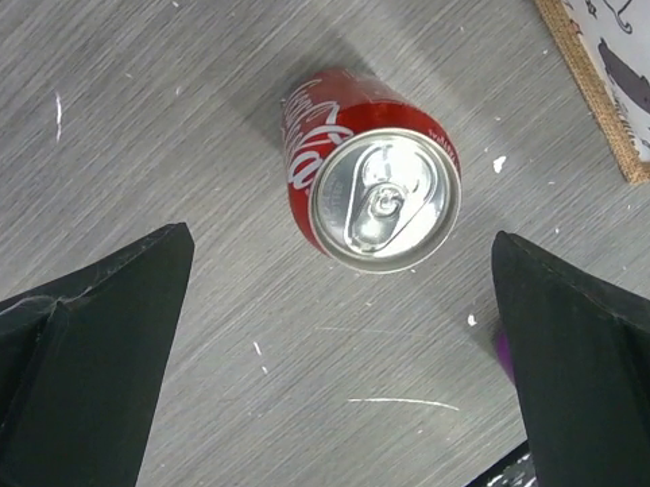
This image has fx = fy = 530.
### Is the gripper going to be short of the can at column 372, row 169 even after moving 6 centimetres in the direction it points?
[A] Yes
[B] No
B

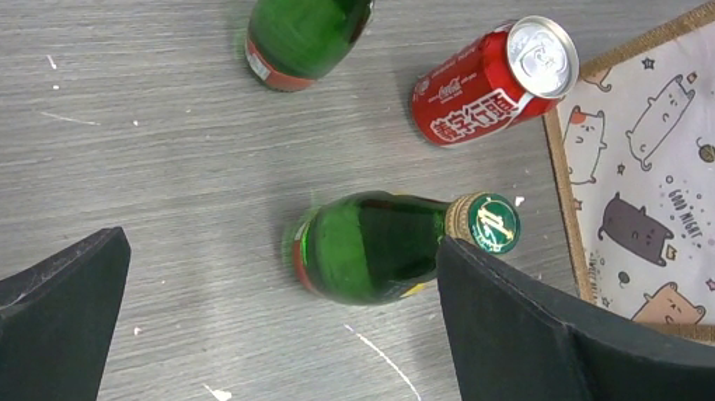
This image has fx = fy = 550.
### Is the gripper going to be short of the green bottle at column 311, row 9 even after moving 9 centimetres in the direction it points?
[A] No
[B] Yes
B

